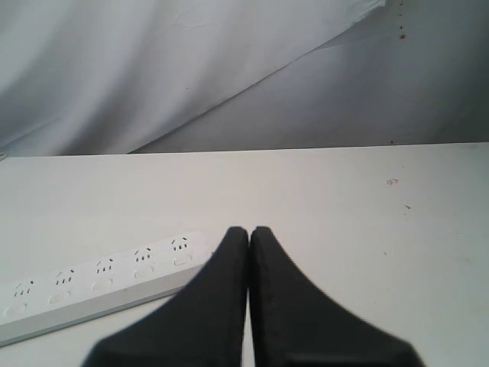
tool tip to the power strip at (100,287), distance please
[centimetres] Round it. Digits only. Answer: 33
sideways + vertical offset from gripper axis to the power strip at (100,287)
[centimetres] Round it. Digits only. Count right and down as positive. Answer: -15, 18
